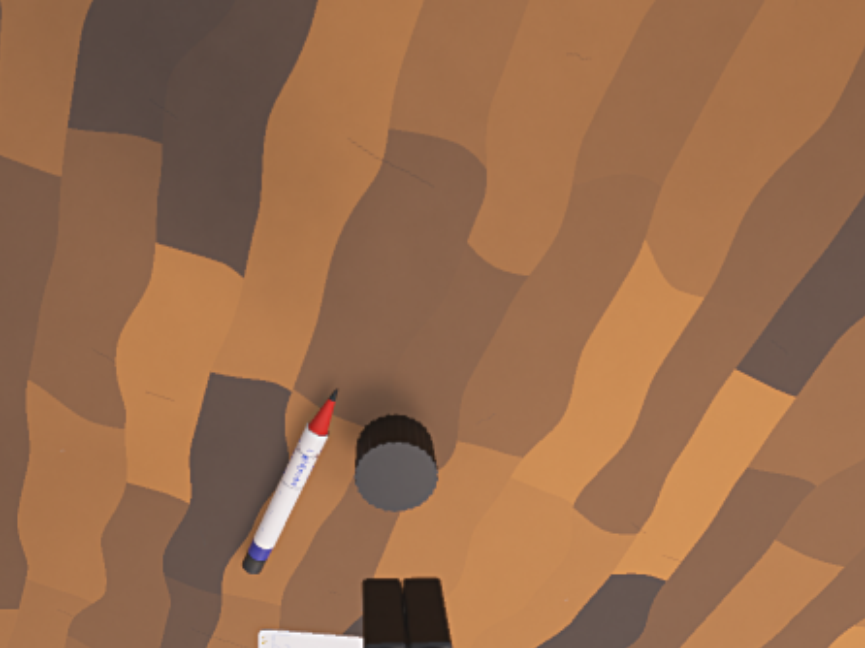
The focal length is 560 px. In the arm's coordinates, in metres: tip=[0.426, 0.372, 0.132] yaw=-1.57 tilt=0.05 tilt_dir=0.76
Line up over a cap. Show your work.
Cap: pixel (394, 464)
Spot straight below the gripper: (393, 451)
Gap right in the image ≈ 0.000 m
Gap up in the image ≈ -0.005 m
Image right, in the arm's axes = (cos(yaw), sin(yaw)) = (cos(-1.57), sin(-1.57)) = (0.001, -1.000)
Image up, in the arm's axes = (-sin(yaw), cos(yaw)) = (1.000, 0.001)
Move = gap right · image right + gap up · image up = 0.000 · (0.001, -1.000) + (-0.005) · (1.000, 0.001) = (-0.005, 0.000) m
New position = tip + move = (0.426, 0.372) + (-0.005, 0.000) = (0.421, 0.372) m
Distance to move = √((-0.005)² + 0.000²) = 0.005 m
Already lined up (within 0.02 m)? 0.005 < 0.02, so yes
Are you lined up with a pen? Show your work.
Pen: pixel (289, 487)
Spot straight below the gripper: (393, 451)
Gap right in the image ≈ -0.037 m
Gap up in the image ≈ -0.023 m
Image right, in the arm's axes = (cos(yaw), sin(yaw)) = (cos(-1.57), sin(-1.57)) = (0.001, -1.000)
Image up, in the arm's axes = (-sin(yaw), cos(yaw)) = (1.000, 0.001)
Move = gap right · image right + gap up · image up = -0.037 · (0.001, -1.000) + (-0.023) · (1.000, 0.001) = (-0.023, 0.037) m
New position = tip + move = (0.426, 0.372) + (-0.023, 0.037) = (0.403, 0.409) m
Distance to move = √((-0.023)² + 0.037²) = 0.044 m
Lined up (within 0.02 m)? 0.044 ≥ 0.02, so no
